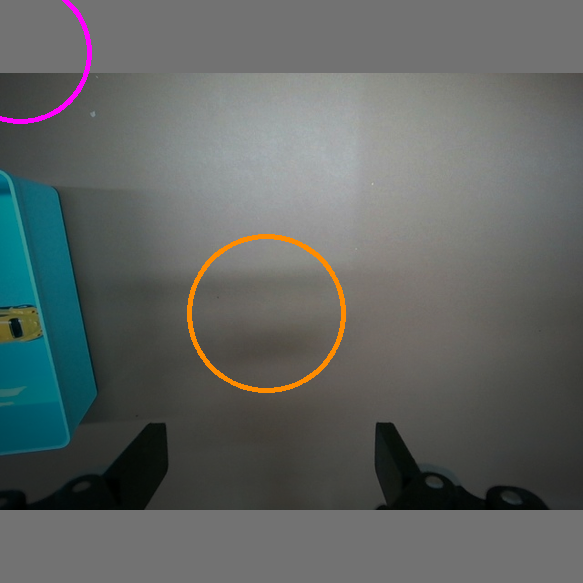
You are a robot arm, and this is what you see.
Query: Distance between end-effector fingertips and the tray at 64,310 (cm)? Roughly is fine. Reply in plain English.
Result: Something like 38 cm.
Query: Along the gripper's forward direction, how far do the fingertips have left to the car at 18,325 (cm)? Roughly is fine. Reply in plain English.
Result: Roughly 28 cm.
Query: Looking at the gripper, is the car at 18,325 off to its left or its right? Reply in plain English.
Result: Pretty sure it's left.
